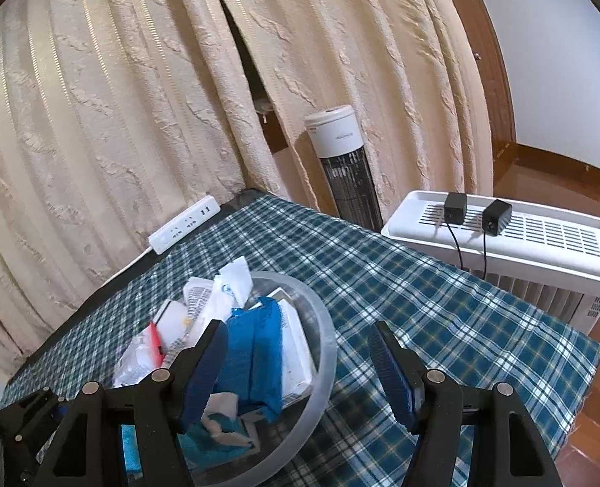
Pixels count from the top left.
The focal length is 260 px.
Along the camera's viewing axis, point <267, 251> is 35 cm out.
Of point <302, 431> and point <444, 349>, the one sitting further away is point <444, 349>.
Measured point to point, point <478, 255> and point <302, 431> are 40 cm apart.
The 3D distance between point <175, 174> and point <185, 356> comes to 54 cm.
Of point <306, 279> and point <478, 255>, the one in front from the camera's view is point <306, 279>.
From the lens, point <185, 356> is about 8 cm away.
From point <306, 279> to point <267, 251> it is 10 cm.
